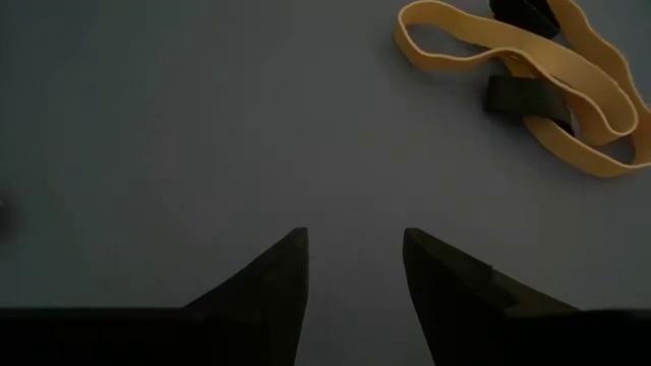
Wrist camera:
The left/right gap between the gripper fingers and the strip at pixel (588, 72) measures 0.144 m to the right.
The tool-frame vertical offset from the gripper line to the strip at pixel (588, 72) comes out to 0.050 m up.
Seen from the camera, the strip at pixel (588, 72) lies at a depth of 0.195 m.
